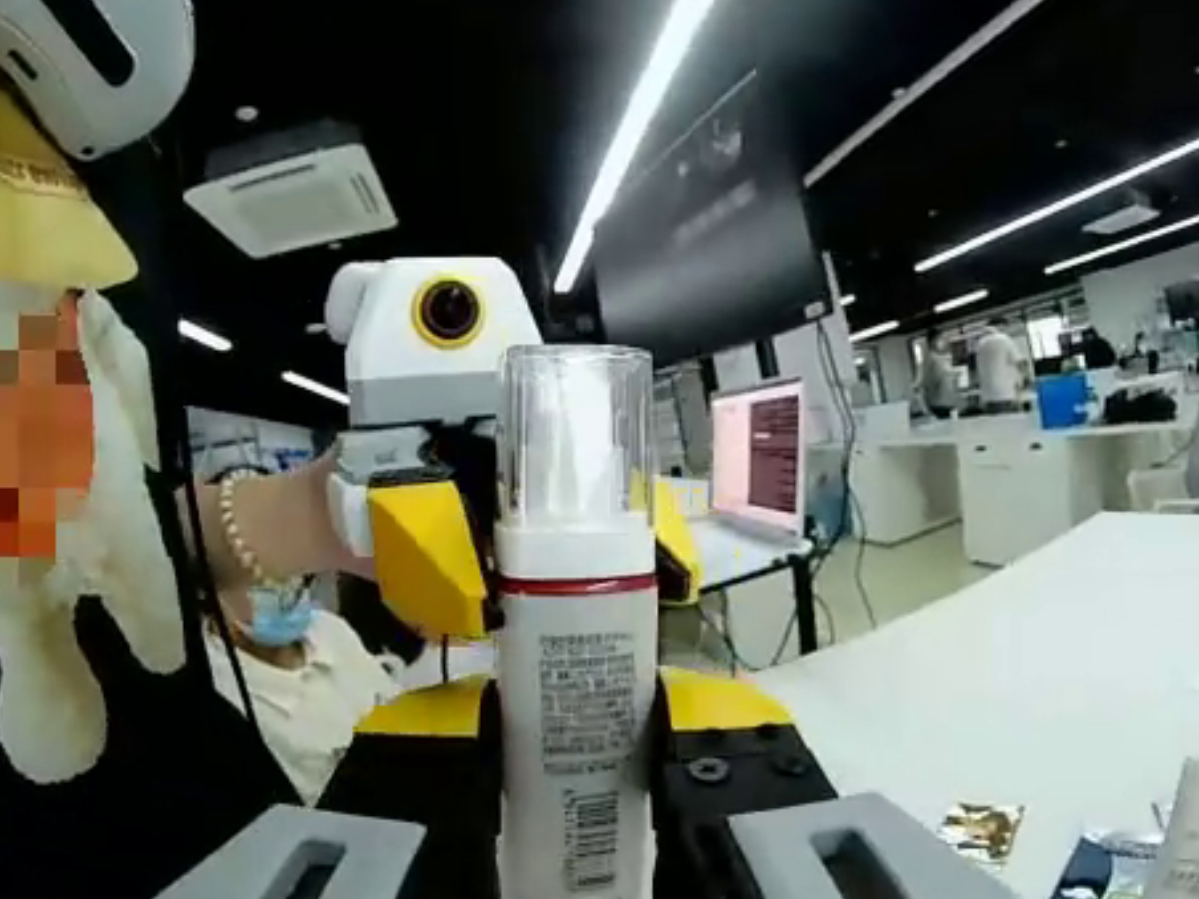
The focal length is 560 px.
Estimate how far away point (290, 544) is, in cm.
26.5
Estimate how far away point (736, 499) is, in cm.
95.3
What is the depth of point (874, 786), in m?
0.356
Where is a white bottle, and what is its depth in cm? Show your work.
Pixel: (576, 542)
Opposite edges: (499, 637), (656, 633)
Span in pixels = √((656 − 499)² + (637 − 633)²) = 157 px
True span ≈ 2.7 cm
Depth = focal length × true span / span in pixels = 560 × 2.7 / 157 = 9.6 cm
